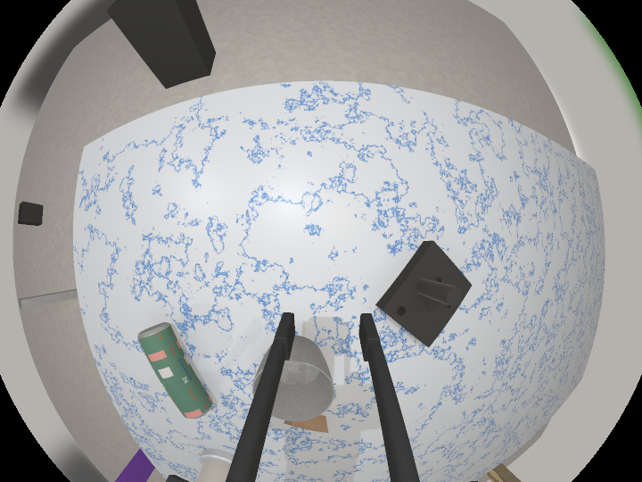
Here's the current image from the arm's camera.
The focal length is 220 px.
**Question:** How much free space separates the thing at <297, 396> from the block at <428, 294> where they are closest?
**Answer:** Around 8.6 cm

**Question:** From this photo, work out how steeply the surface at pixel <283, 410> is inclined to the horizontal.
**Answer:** Around 89 deg

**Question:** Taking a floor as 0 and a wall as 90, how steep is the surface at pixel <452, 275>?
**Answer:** Around 0 deg

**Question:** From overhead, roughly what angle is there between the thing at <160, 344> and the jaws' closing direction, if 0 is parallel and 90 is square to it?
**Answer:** Around 69 deg

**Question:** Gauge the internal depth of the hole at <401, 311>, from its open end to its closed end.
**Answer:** Around 1.7 cm

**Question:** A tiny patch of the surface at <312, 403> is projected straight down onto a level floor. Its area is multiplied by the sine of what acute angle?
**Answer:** Around 2 deg

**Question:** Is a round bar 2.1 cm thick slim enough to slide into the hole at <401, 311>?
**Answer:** No

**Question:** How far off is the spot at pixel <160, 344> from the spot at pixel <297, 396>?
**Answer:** Around 17.8 cm

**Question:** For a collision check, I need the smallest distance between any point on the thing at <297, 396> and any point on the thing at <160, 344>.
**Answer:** Around 9.8 cm

